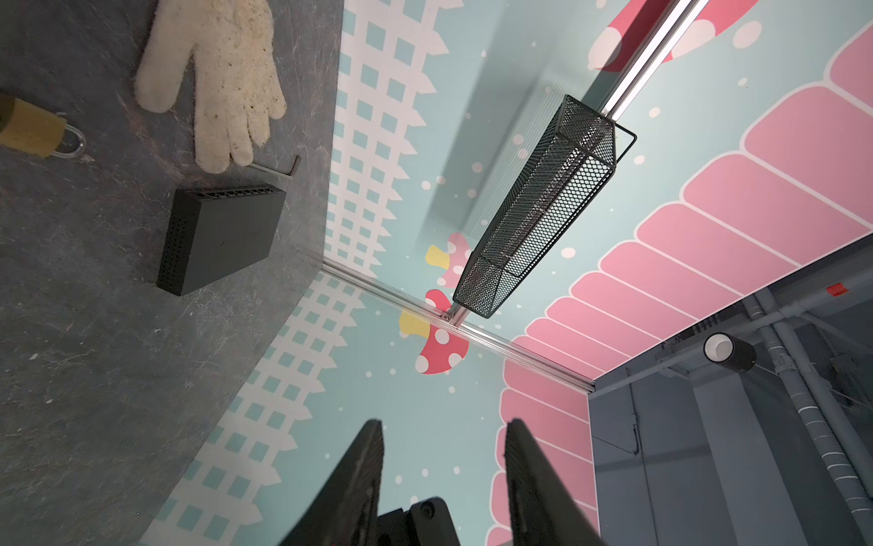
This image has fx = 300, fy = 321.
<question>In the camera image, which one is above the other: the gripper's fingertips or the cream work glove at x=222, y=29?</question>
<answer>In the camera image, the cream work glove at x=222, y=29 is above the gripper's fingertips.</answer>
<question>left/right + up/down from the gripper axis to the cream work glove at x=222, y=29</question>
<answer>Move 18.0 cm left and 13.8 cm up.</answer>
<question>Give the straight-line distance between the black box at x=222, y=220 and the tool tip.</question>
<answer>34.6 cm in a straight line.</answer>
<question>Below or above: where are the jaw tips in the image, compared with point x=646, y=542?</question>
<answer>The jaw tips appear above point x=646, y=542 in the image.</answer>
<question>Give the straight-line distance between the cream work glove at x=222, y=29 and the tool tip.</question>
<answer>33.8 cm in a straight line.</answer>
